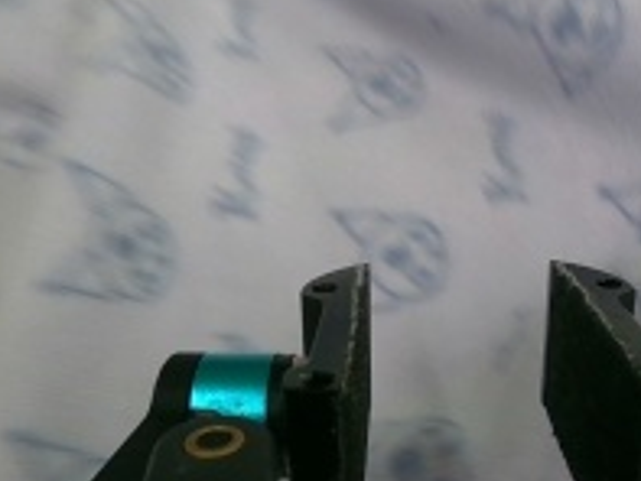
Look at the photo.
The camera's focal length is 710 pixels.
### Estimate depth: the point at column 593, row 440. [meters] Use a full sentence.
The depth of the point at column 593, row 440 is 0.088 meters.

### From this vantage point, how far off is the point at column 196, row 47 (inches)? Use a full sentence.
The distance between the lens and the point at column 196, row 47 is 8.5 inches.

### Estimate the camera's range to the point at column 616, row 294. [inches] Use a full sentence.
The point at column 616, row 294 lies at roughly 3.7 inches from the camera.

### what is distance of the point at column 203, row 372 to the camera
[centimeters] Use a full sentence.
From where the picture was taken, the point at column 203, row 372 is about 8.7 centimeters away.

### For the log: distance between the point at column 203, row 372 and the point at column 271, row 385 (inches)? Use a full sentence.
Measured point to point, the point at column 203, row 372 and the point at column 271, row 385 are 0.4 inches apart.

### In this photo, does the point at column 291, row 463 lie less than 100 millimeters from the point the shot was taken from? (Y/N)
Y

